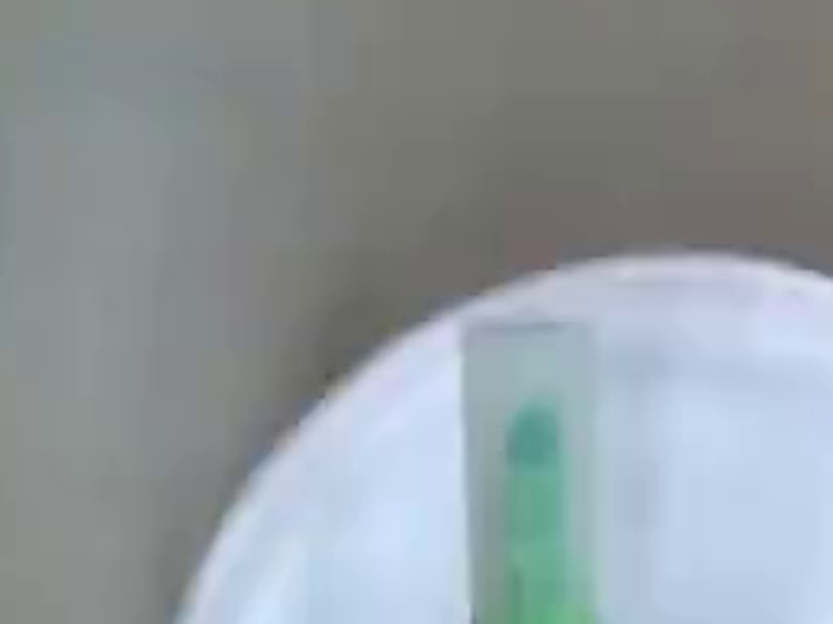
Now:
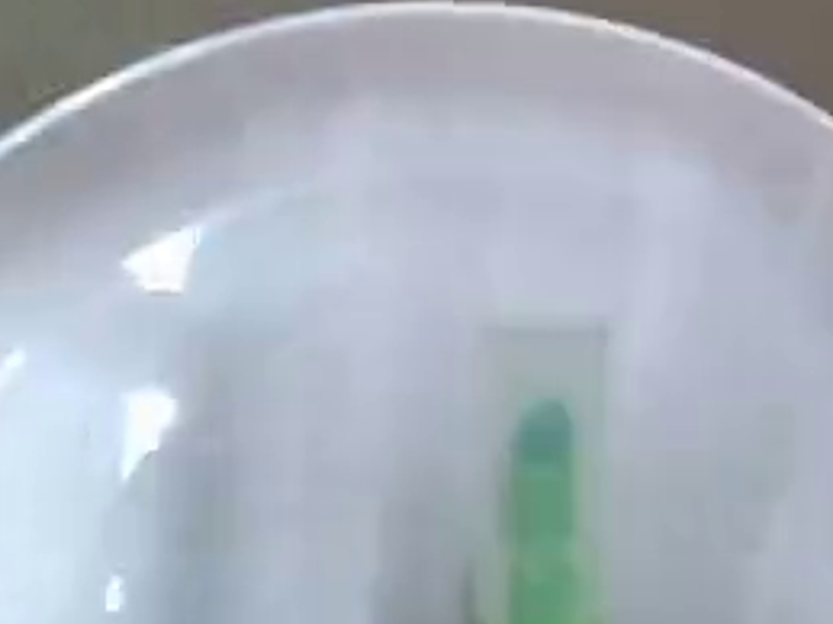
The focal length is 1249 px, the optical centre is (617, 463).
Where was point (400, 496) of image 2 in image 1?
[619, 588]
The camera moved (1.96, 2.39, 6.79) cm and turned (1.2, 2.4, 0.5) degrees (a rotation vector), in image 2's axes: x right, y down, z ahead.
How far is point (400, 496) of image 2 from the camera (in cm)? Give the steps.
Same point in image 1: (619, 588)
Lens distortion: small
With the camera's turn undone = (619, 588) rotated by (-1.2, -2.4, -0.5) degrees = (568, 615)
Disparity in x = 568 - 400 = 168 px
Pixels from centre = 568 - 617 = -49 px
Depth = (focal length * move right - pixels from centre * move ahead) / disparity = (1249 * 1.96 - (-49) * 6.79) / 168 = (2448.04 - (-332.71)) / 168 = 2780.75 / 168 = 16.6 cm
